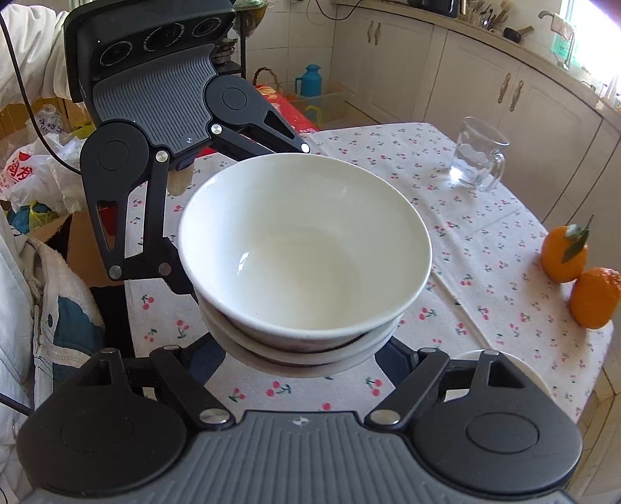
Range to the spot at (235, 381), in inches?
Maybe 8.2in.

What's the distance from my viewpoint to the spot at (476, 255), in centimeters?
30.8cm or so.

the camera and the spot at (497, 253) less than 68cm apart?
yes

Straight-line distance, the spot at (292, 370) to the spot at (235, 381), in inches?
About 5.3in, straight-line.

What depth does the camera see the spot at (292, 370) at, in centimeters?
Estimated at 9.5cm.

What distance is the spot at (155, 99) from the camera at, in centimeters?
Around 12.9cm.

